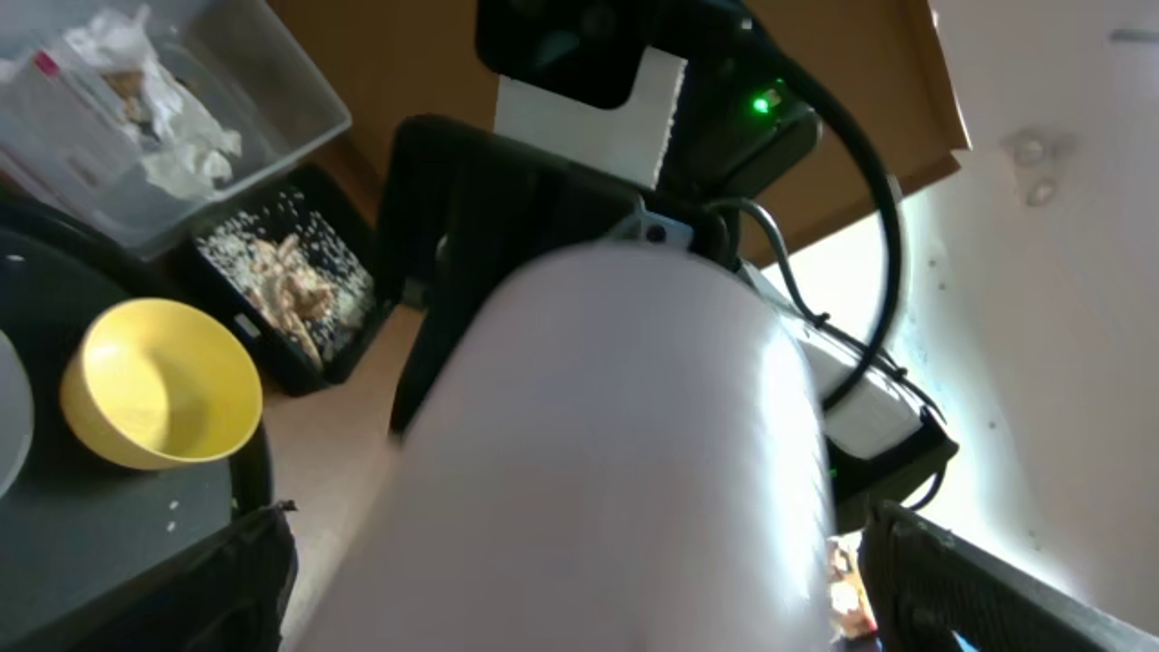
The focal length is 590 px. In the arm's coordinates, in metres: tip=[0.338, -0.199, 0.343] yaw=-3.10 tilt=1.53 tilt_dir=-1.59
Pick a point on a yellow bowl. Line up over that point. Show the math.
Yellow bowl: at (163, 386)
Going straight down, the gripper lands: below the picture
Offset right in the picture ~ -0.020 m
Offset up in the picture ~ 0.278 m
Picture right, in the arm's axes = (cos(yaw), sin(yaw)) = (cos(-3.10), sin(-3.10)) = (-0.999, -0.042)
Picture up, in the arm's axes = (-sin(yaw), cos(yaw)) = (0.042, -0.999)
Move = offset right * picture right + offset up * picture up = -0.020 * (-0.999, -0.042) + 0.278 * (0.042, -0.999) = (0.032, -0.277) m
Target = tip + move = (0.338, -0.199) + (0.032, -0.277) = (0.370, -0.476) m
Length of the move = sqrt(0.032**2 + (-0.277)**2) = 0.279 m
Already lined up (within 0.02 m)? 0.279 >= 0.02, so no
